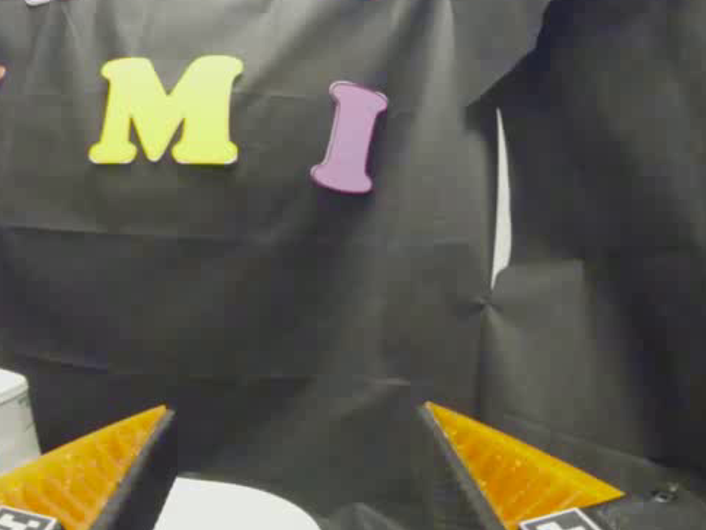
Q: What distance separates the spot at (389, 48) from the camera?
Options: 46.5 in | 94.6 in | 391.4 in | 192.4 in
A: 46.5 in
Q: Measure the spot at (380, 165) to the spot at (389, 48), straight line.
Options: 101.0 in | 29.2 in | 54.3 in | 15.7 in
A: 15.7 in
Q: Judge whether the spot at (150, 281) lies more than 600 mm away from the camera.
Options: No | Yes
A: Yes
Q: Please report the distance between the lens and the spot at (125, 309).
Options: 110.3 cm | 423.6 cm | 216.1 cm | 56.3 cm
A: 110.3 cm
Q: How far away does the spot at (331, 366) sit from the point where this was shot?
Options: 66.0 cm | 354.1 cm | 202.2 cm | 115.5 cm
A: 115.5 cm
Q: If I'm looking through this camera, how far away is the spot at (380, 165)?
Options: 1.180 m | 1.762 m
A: 1.180 m
